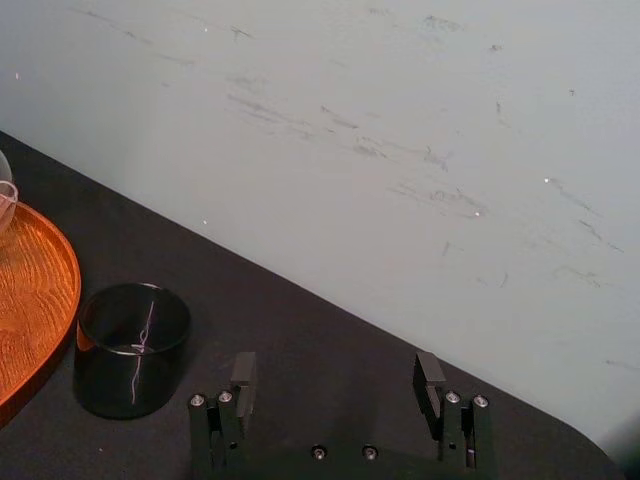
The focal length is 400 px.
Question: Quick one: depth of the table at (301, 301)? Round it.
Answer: Approx. 0.42 m.

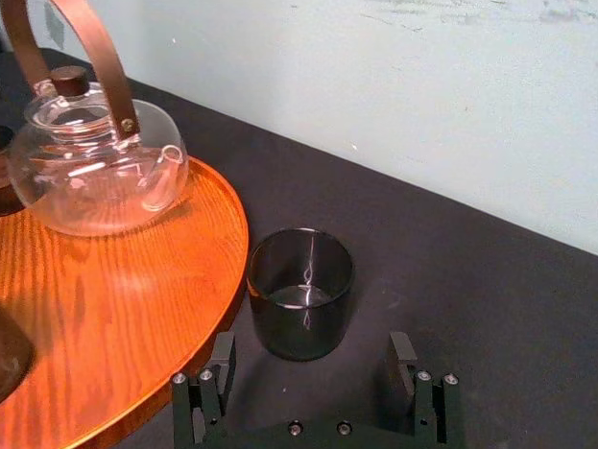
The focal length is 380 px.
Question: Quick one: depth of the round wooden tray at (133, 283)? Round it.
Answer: Approx. 0.29 m.

